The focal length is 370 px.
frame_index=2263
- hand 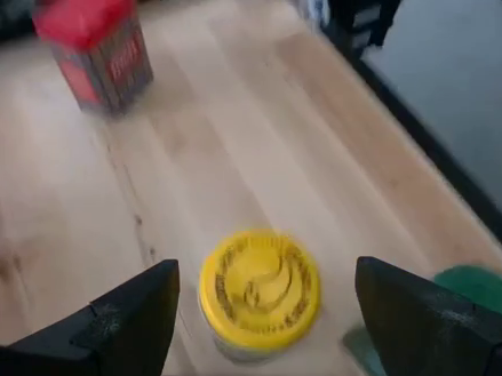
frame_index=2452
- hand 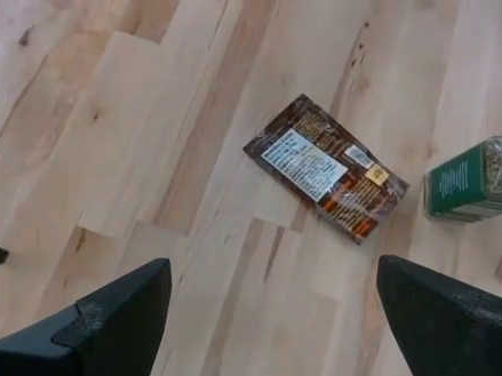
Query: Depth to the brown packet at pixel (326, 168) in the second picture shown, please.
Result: 0.310 m.
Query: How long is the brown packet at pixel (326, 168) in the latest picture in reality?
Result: 0.126 m.
